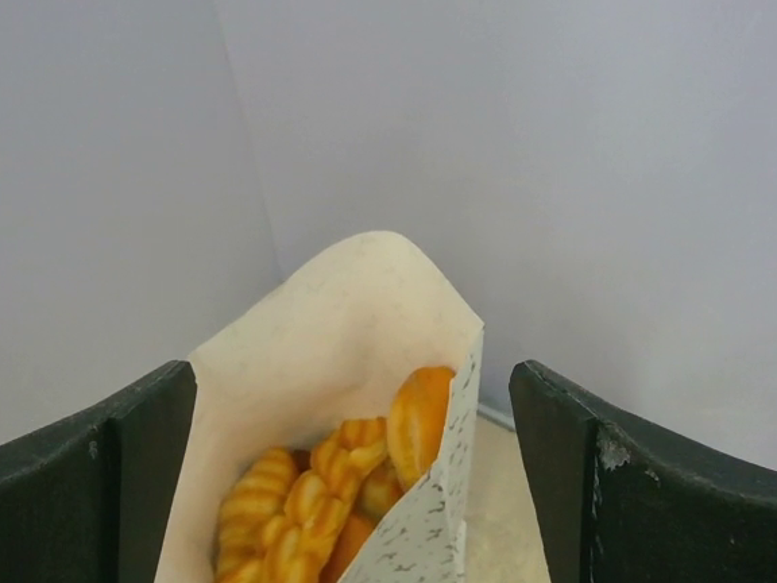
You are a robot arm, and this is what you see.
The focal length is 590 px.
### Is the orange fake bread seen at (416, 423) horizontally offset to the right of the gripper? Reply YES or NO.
YES

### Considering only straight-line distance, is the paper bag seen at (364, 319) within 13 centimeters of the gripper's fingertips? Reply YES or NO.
NO

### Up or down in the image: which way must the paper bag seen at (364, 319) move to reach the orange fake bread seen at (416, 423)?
down

